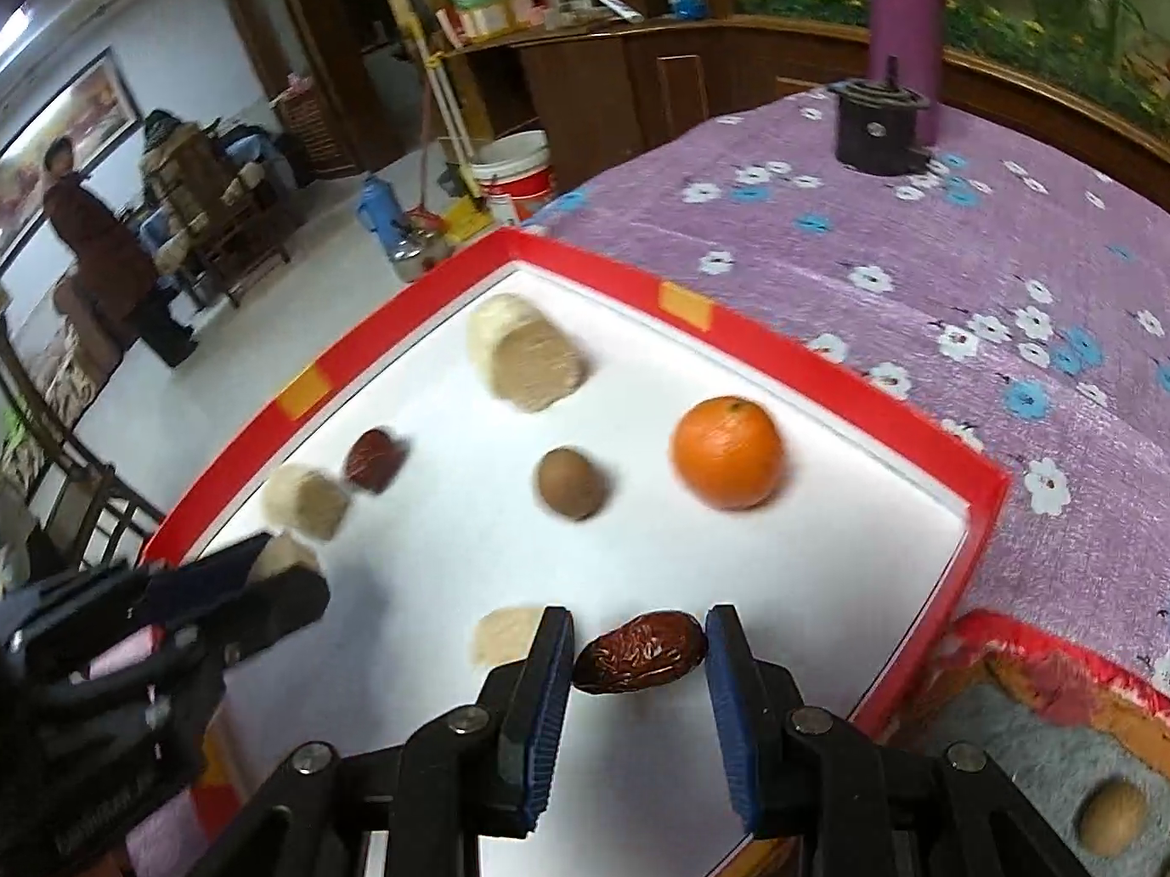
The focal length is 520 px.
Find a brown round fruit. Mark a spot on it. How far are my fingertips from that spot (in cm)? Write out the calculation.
Where the fingertips would meet: pixel (640, 636), depth ≈ 12.9 cm
Brown round fruit: pixel (573, 486), depth ≈ 15.8 cm
Forward = object depth - fingertip depth = 15.8 - 12.9 = 2.9 cm
Right of the fingertips ≈ -2.0 cm
Down from the fingertips ≈ -3.8 cm
Total distance = sqrt(forward^2 + right^2 + down^2) = sqrt(2.9^2 + (-2.0)^2 + (-3.8)^2) = 5.2 cm
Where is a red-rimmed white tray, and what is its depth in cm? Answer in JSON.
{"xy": [846, 574], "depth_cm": 14.8}
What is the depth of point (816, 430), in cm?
17.7
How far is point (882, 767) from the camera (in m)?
0.063
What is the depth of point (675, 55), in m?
0.943
